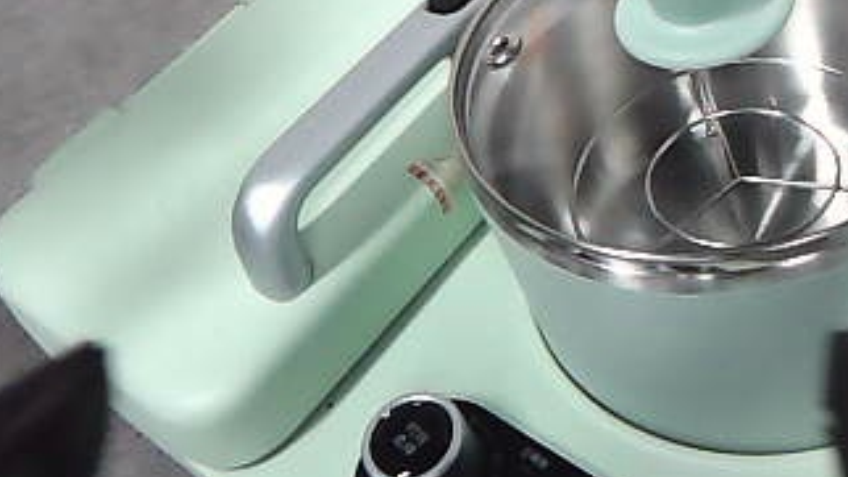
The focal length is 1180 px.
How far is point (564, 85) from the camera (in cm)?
37.3
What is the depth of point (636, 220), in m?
0.360
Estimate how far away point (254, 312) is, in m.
0.393
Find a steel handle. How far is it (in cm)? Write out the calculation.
Location: (306, 148)
Opposite edges: (248, 278), (413, 12)
Size in the image = √((413 - 248)² + (278 - 12)²) = 313 px
True size ≈ 10.7 cm
Depth = focal length × true size / size in the image = 1180 × 10.7 / 313 = 40.3 cm
